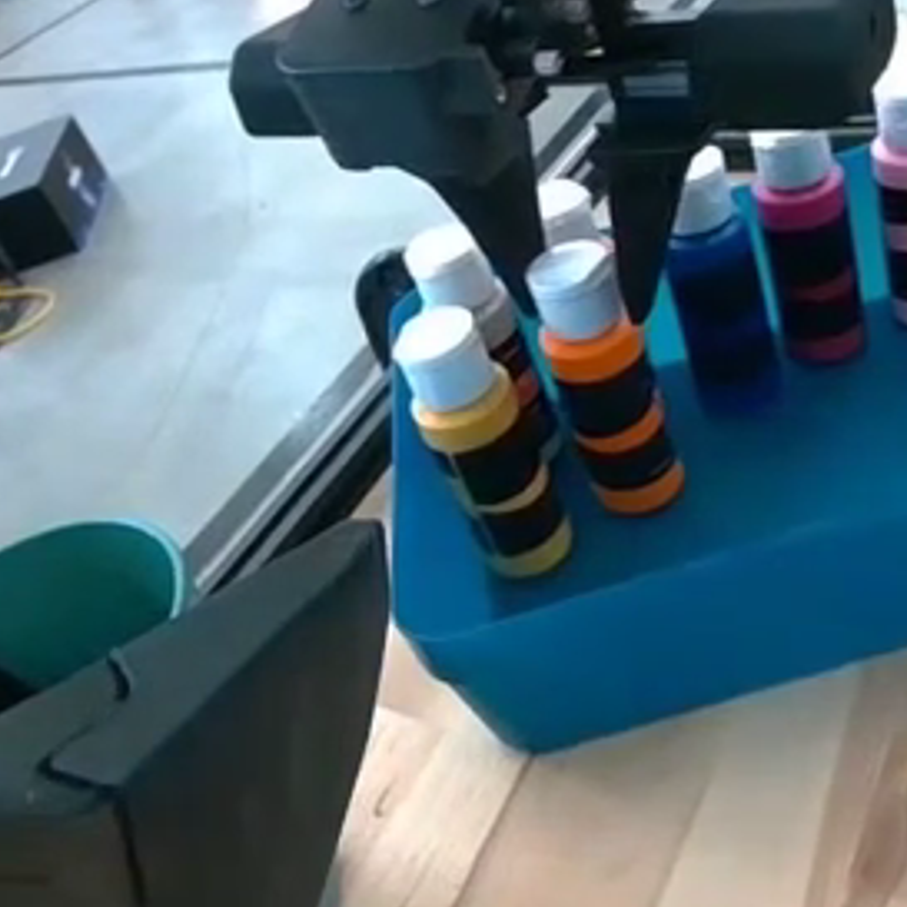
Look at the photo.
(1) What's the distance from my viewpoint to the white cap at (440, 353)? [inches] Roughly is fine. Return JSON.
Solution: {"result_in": 13}
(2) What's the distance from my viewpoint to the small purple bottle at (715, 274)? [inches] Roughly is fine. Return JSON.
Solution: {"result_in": 15}
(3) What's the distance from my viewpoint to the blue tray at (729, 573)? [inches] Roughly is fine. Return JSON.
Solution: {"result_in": 11}
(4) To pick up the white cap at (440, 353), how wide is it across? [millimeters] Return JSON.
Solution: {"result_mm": 25}
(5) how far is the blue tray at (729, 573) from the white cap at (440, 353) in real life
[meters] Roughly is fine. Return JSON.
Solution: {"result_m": 0.11}
